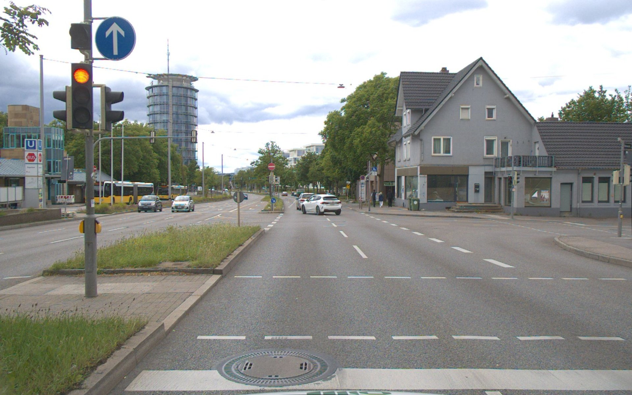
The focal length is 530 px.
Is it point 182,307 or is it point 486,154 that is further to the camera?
point 486,154

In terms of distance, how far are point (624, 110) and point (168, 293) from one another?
2076 inches

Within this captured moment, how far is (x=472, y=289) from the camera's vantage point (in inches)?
346

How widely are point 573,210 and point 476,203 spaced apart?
285 inches

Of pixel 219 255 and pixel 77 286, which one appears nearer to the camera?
pixel 77 286

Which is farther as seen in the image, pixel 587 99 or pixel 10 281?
pixel 587 99

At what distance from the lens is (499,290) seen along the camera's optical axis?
8702mm

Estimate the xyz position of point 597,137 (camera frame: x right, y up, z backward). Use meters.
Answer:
(22.06, 4.36, -42.43)

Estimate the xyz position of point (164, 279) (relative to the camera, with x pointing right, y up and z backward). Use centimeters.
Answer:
(-271, -141, -917)

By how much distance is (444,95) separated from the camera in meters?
44.9

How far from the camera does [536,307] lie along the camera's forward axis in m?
7.43

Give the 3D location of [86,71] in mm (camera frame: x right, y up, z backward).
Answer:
(-3208, 1593, -7265)

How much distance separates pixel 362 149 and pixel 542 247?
140 feet

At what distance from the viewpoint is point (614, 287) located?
30.0 ft

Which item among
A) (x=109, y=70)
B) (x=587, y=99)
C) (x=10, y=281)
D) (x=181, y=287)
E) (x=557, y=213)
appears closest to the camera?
(x=109, y=70)

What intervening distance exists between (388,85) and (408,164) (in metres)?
16.5

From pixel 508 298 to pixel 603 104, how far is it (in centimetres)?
4905

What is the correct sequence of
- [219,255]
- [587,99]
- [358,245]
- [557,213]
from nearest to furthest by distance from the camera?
1. [219,255]
2. [358,245]
3. [557,213]
4. [587,99]

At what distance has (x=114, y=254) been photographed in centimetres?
1078

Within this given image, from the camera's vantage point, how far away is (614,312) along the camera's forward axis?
722 centimetres

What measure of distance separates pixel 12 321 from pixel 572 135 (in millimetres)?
44398

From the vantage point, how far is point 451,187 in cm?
4825

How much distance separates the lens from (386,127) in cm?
6344
